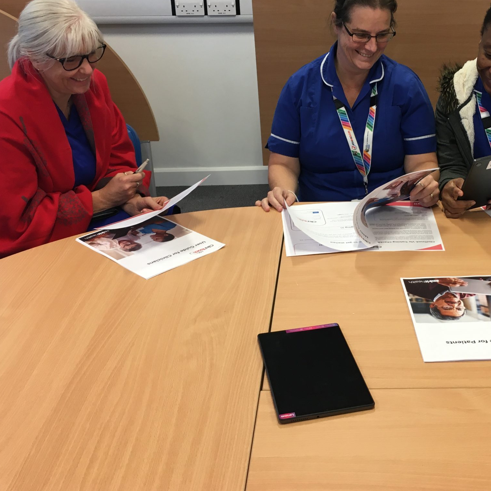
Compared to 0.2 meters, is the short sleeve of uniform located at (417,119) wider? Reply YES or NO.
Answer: NO.
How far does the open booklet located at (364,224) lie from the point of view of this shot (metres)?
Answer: Maybe 1.56 meters.
